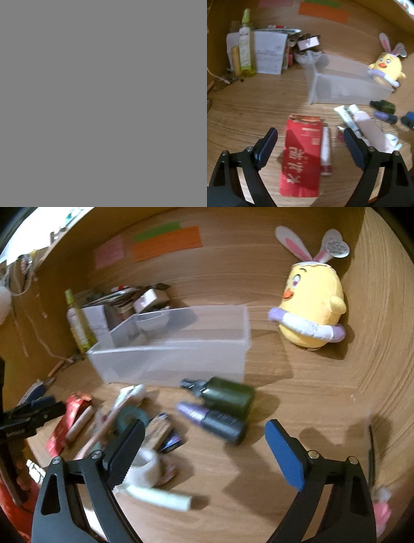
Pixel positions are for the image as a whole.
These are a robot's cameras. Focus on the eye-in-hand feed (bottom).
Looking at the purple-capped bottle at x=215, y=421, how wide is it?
2.3 cm
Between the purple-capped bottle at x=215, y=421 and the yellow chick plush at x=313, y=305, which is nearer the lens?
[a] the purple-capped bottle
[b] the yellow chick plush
a
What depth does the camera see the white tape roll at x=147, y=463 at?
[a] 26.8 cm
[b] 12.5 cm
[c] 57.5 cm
b
